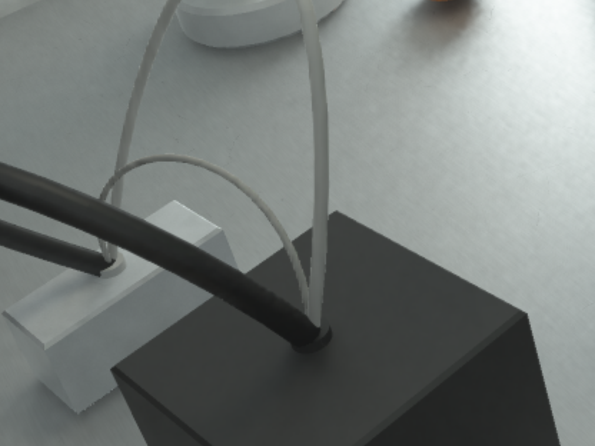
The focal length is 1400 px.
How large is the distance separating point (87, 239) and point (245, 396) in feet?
1.184

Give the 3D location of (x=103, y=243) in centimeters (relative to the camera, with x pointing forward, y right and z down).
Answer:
(76.6, -10.3, 1.1)

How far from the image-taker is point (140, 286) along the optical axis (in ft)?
2.526

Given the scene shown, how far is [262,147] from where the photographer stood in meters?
0.942

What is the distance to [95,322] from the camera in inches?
29.93

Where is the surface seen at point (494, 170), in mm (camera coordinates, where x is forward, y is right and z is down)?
(846, 119, -32)

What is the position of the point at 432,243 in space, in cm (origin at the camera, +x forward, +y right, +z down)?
(80.6, 7.8, 1.2)

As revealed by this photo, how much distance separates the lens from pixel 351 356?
0.576 metres

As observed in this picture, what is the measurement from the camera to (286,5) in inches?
40.94

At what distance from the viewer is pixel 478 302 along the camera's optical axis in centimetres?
57.9

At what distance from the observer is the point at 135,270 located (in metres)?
0.778

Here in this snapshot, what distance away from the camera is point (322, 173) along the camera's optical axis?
0.538 metres

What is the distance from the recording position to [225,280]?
1.774 feet
